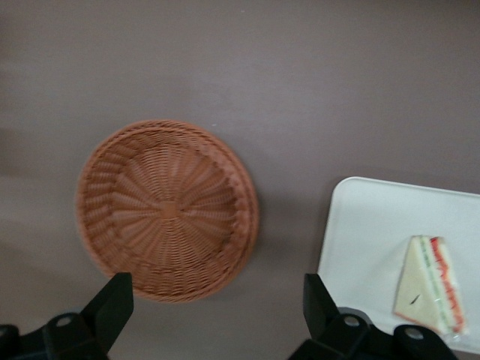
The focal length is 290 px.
The range from the camera to the tray at <376, 215> is 47.6 centimeters.
Seen from the wrist camera, the tray at <376, 215> is offset from the fingertips by 23.4 centimeters right.
To reach the round reddish-brown woven wicker basket at <167, 205>, the hand has to go left.
